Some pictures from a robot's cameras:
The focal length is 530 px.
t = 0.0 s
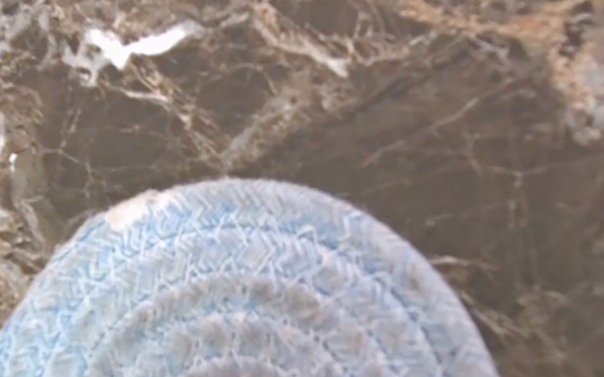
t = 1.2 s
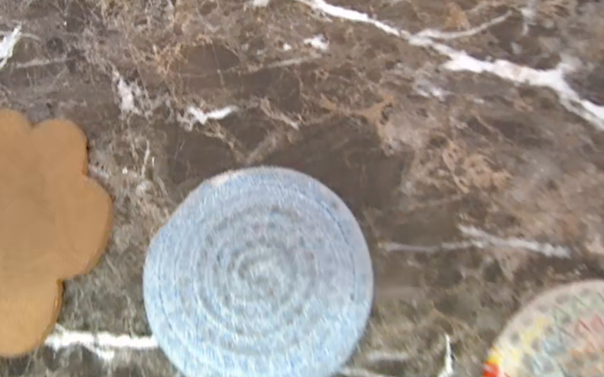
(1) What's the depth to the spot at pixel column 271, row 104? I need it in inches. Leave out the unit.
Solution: 11.1
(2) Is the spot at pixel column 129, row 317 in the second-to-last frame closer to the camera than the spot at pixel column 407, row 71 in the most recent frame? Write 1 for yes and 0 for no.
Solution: 1
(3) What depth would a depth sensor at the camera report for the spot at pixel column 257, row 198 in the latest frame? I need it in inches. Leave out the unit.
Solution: 10.2
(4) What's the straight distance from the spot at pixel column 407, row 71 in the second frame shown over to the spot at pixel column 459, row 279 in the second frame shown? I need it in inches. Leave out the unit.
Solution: 4.1
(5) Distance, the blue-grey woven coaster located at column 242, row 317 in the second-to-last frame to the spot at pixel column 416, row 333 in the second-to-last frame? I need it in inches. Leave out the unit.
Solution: 1.3
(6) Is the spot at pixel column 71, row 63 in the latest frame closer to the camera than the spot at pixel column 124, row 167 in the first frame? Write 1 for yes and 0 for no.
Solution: 0
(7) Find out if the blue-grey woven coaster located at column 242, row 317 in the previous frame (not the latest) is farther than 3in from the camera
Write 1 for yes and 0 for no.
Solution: 1
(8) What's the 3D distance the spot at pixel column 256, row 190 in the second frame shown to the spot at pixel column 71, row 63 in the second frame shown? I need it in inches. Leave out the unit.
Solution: 5.3
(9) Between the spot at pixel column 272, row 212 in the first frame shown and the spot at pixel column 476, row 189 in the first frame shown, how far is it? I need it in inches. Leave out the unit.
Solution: 1.6
